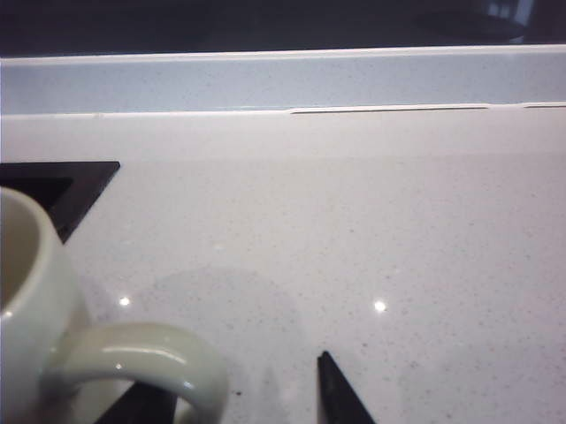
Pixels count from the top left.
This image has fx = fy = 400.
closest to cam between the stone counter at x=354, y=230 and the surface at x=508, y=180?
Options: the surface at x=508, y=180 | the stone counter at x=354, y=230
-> the stone counter at x=354, y=230
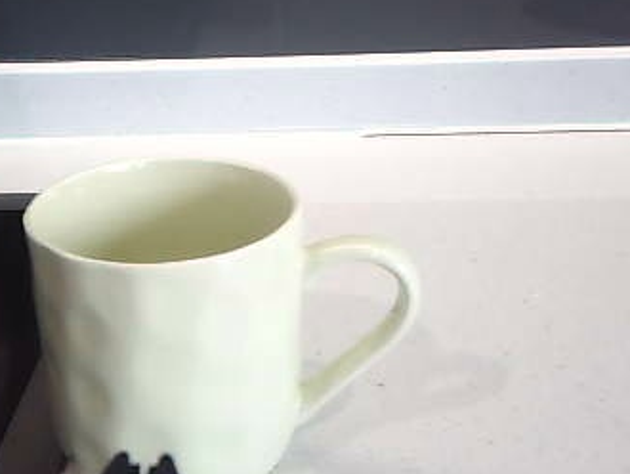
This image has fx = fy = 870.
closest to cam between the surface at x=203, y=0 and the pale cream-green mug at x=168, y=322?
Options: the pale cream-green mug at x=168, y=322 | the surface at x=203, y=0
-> the pale cream-green mug at x=168, y=322
